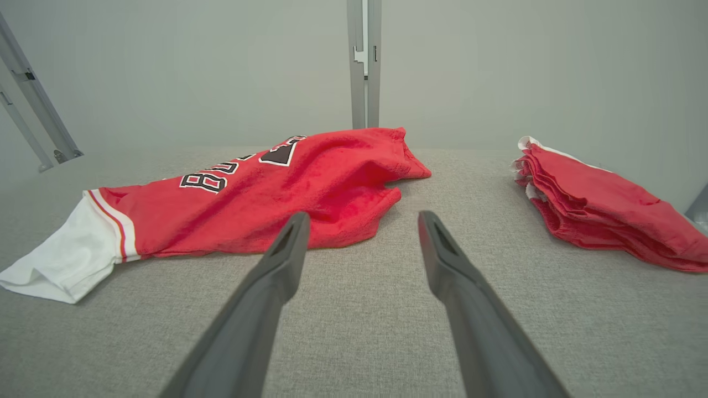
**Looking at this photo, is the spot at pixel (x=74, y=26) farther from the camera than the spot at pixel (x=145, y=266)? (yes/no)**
yes

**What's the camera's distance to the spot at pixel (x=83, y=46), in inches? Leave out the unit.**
28.2

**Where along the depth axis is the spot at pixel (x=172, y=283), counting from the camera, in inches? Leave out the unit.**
9.8

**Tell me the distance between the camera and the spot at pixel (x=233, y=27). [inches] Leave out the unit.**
26.4

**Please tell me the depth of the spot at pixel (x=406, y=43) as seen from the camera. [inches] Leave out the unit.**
25.9

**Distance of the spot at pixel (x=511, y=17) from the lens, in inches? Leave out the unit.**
23.7

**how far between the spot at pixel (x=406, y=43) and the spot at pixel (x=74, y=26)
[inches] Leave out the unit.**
35.1

